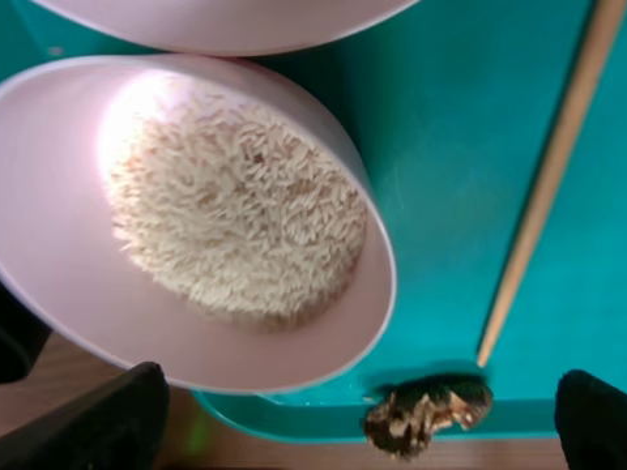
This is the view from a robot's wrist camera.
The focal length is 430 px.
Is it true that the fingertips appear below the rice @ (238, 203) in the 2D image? yes
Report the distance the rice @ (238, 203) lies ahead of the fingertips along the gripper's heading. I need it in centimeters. 6.3
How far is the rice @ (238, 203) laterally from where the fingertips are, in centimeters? 4.1 left
